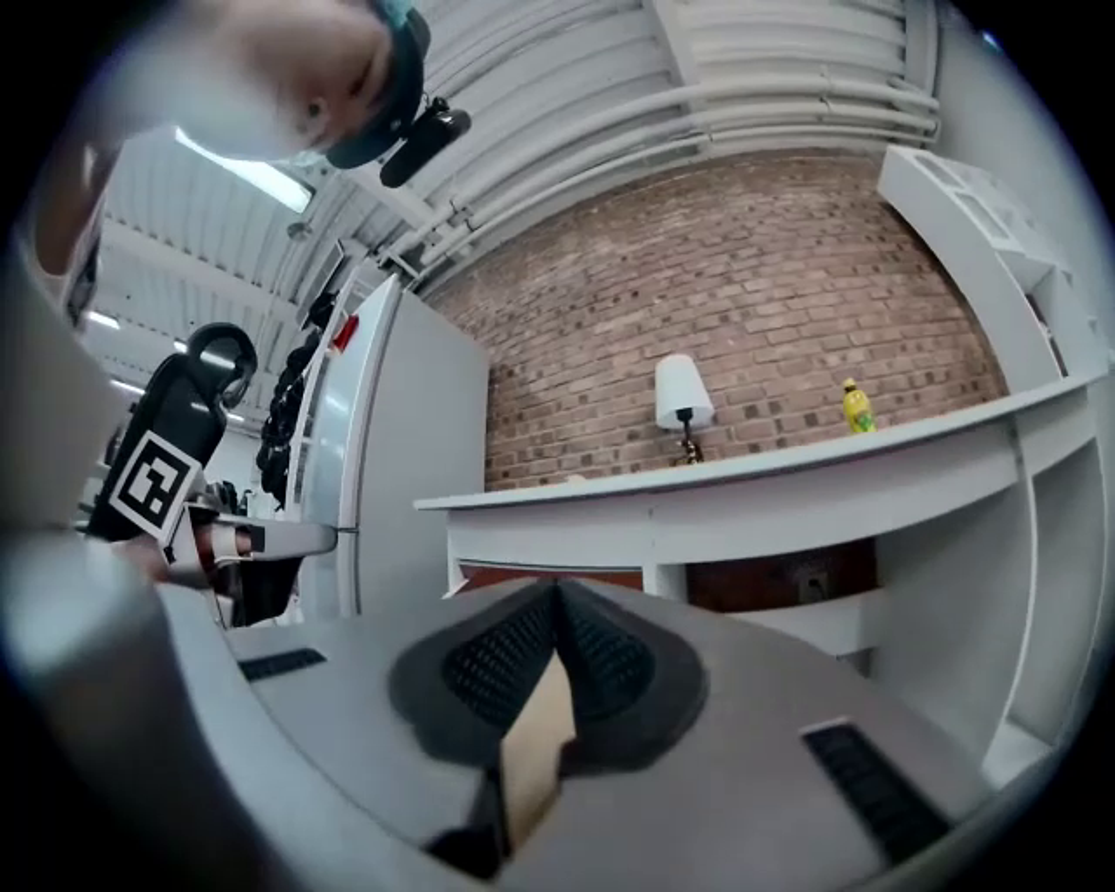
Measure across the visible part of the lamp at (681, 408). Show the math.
True span ~ 14.4 cm
Opposite edges: (655, 408), (711, 408)
Span in pixels = 711 - 655 = 56 px
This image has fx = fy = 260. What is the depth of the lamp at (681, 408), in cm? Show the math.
Distance from the camera = focal length * true span / span in pixels = 260 * 14.4 / 56 = 66.9 cm
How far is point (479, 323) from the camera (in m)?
1.413
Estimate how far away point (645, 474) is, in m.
0.217
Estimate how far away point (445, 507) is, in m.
0.347
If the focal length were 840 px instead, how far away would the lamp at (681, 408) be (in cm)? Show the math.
Distance from the camera = focal length * true span / span in pixels = 840 * 14.4 / 56 = 216.0 cm
